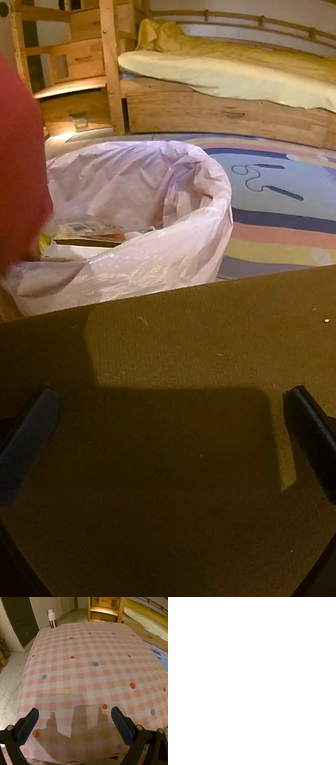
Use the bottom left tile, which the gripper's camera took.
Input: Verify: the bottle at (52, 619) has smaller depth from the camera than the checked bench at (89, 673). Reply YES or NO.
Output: NO
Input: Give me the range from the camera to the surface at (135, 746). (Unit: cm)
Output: 4.5 centimeters
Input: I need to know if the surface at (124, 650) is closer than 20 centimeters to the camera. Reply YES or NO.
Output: NO
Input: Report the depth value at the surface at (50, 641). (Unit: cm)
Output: 26.5 centimeters
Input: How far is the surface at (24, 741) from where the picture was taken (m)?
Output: 0.056 meters
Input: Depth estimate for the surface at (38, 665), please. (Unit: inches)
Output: 8.1 inches
